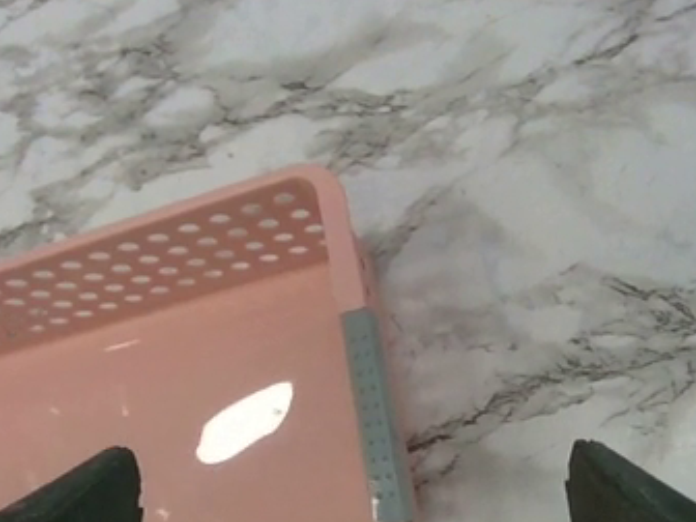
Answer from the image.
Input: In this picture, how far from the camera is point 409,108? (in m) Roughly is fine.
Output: Close to 0.41 meters.
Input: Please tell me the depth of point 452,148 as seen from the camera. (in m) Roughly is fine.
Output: It's roughly 0.40 meters from the lens.
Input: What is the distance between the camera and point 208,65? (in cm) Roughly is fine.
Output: Estimated at 47 centimeters.
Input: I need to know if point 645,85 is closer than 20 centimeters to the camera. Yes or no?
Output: no
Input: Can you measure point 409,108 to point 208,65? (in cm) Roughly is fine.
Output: 12 centimeters
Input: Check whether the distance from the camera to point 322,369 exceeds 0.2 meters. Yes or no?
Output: yes
